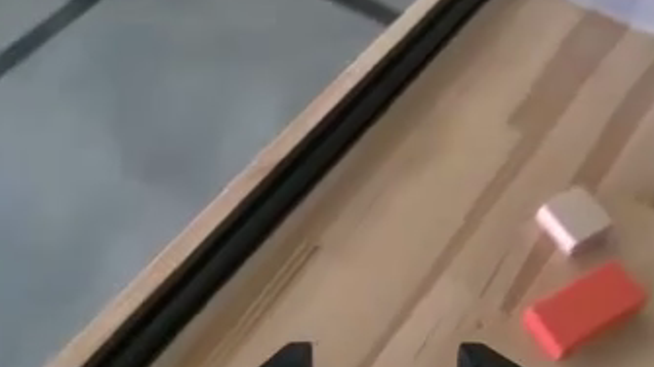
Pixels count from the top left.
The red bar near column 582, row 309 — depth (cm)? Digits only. 33.5
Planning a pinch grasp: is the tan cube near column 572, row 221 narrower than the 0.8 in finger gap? no
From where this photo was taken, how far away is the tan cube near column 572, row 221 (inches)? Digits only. 14.3
